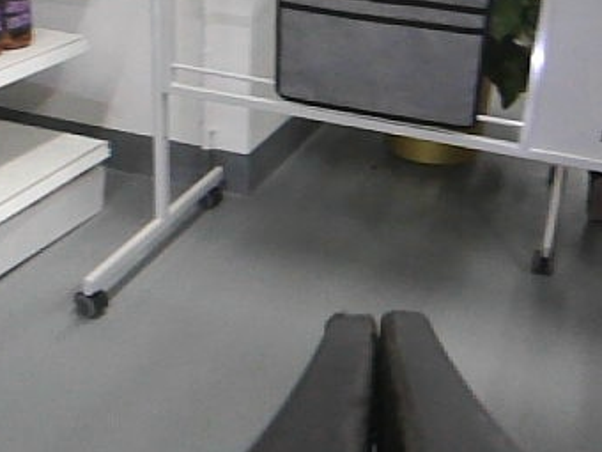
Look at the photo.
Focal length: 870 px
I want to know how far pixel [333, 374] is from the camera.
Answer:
0.10m
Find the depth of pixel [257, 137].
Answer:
2.27m
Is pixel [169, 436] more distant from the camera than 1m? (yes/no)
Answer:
yes
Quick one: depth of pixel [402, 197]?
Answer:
2.32m
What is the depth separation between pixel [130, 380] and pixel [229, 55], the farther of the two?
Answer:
0.50m
